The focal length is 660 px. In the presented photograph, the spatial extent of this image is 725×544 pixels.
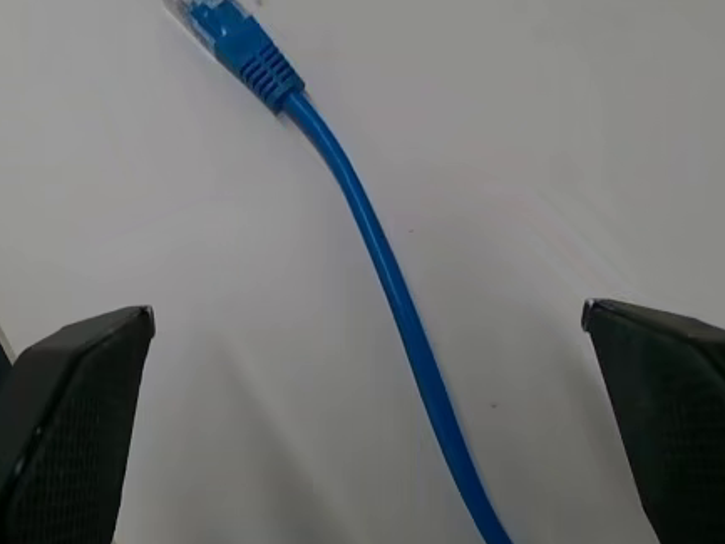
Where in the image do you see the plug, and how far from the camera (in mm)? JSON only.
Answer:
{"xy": [215, 19], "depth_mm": 156}

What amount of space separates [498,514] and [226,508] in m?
0.058

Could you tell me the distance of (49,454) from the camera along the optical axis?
6.2 cm

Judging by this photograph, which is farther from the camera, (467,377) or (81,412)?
(467,377)

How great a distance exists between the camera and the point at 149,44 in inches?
6.24

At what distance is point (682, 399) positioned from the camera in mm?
81

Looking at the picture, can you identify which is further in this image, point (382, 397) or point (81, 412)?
point (382, 397)

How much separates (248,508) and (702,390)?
0.097 metres

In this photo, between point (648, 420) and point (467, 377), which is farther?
point (467, 377)

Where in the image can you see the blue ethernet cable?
(394, 302)

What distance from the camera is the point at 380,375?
14.8 centimetres

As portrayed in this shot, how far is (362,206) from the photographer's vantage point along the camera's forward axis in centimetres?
15.4

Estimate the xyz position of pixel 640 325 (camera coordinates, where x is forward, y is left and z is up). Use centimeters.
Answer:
(9.1, -3.7, -0.7)

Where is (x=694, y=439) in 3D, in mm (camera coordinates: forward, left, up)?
(79, -38, -19)

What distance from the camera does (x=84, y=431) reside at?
0.234 feet

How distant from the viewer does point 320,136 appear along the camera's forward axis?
0.513ft

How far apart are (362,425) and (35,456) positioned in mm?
93

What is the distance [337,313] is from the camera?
0.150 metres
